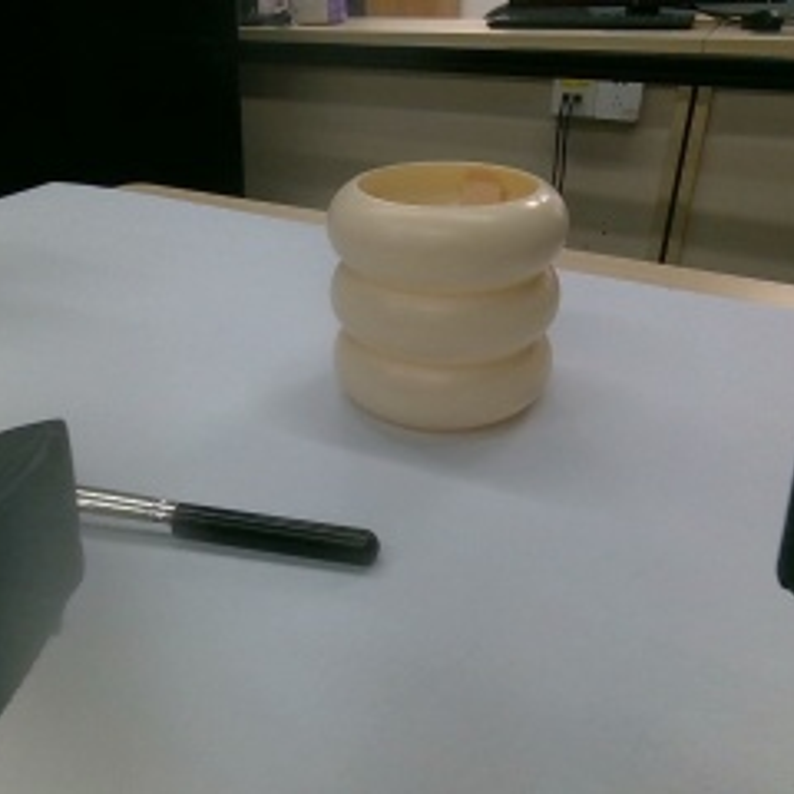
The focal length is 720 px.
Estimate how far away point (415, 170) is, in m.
0.338
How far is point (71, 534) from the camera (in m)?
0.085
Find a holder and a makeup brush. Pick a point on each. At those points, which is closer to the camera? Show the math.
Holder: pixel (448, 299), depth ≈ 28.6 cm
Makeup brush: pixel (243, 530), depth ≈ 25.2 cm
Compare the depths: 25.2 < 28.6
Answer: makeup brush
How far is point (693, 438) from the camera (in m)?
0.311
